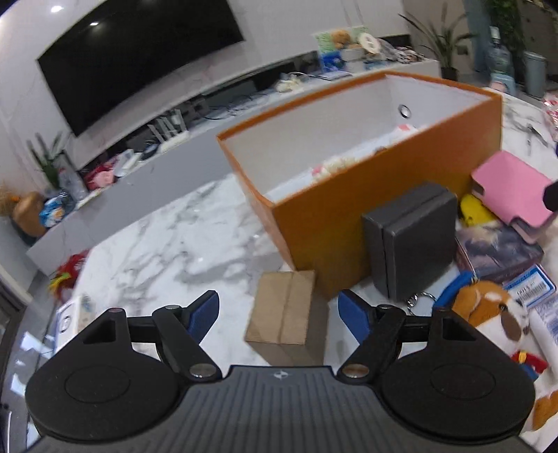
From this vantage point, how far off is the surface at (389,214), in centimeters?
17.0 cm

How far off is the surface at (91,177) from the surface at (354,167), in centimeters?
187.9 cm

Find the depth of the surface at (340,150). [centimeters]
39.1 cm

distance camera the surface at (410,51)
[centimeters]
126.4 cm

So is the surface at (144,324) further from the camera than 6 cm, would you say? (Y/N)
Y

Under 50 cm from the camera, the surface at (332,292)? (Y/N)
Y

